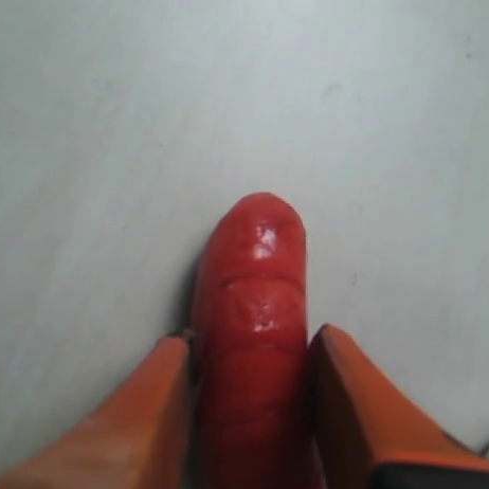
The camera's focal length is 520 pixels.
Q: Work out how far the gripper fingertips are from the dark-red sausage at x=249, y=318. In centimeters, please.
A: 2.1 cm.
